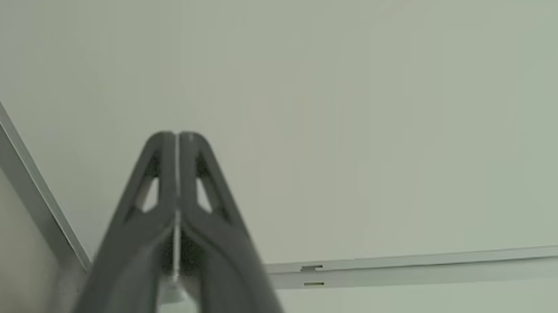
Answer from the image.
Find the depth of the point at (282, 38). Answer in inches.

Approx. 24.5 inches.

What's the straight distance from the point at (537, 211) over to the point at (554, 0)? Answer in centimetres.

Approx. 34.4 centimetres.

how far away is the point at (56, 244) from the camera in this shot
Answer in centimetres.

Approx. 92.6 centimetres.

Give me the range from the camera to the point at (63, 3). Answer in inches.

Approx. 22.6 inches.

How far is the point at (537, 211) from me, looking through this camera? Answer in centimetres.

Approx. 82.4 centimetres.

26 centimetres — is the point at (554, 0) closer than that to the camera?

No.

